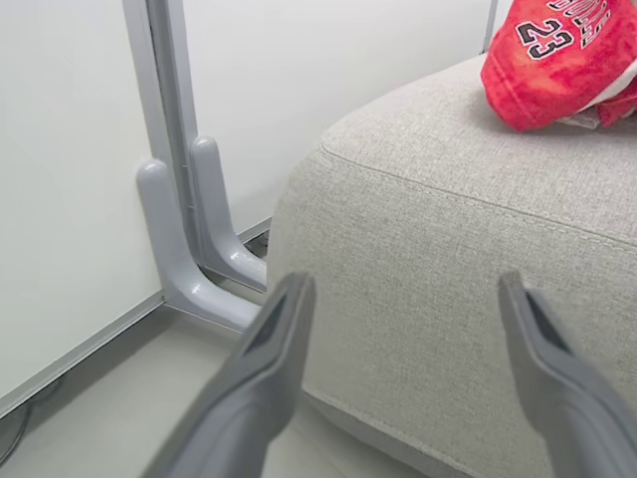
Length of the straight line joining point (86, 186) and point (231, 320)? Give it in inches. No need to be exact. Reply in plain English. Measured point to point, point (86, 186) and point (231, 320) are 8 inches apart.
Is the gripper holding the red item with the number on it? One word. No
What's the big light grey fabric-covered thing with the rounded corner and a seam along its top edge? An upholstered seat or ottoman
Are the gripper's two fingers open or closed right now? The gripper fingers are open, with a wide gap between them.
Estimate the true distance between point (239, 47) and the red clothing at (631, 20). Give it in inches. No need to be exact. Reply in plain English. The straight-line distance between point (239, 47) and the red clothing at (631, 20) is 18 inches.
